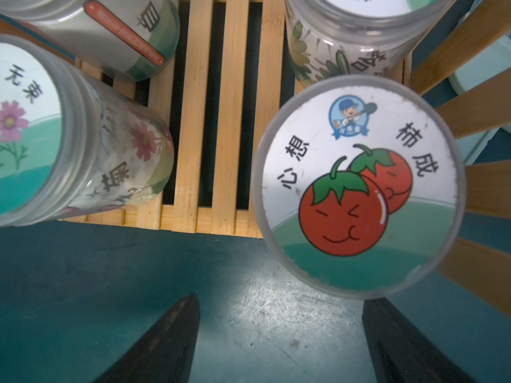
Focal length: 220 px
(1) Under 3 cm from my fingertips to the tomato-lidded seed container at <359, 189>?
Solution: No.
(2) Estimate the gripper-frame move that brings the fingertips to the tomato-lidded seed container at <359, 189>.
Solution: Right by 3.1 cm, then up by 4.6 cm, then forward by 1.5 cm.
